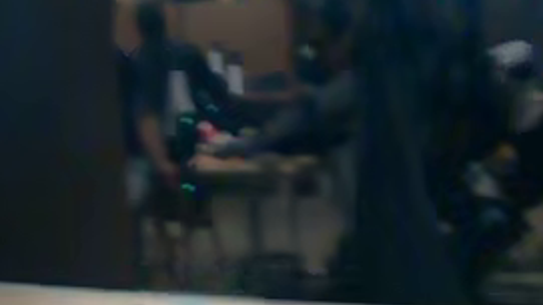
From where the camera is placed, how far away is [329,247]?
0.710 metres

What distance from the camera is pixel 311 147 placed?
0.690 meters

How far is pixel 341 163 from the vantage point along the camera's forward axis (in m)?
0.688

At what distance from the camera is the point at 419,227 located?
2.257 ft

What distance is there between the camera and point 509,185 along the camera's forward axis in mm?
665

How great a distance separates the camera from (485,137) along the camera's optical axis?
65.8cm

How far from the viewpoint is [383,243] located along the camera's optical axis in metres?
0.698

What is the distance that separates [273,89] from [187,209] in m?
0.168

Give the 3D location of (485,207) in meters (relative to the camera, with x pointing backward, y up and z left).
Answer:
(-0.673, -0.052, -0.204)

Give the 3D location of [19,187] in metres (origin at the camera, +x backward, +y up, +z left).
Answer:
(-0.761, -0.044, 0.307)

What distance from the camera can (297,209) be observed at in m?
0.707

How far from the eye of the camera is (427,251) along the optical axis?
2.271 feet

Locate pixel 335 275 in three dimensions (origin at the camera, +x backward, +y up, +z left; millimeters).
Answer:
(-715, -129, -64)
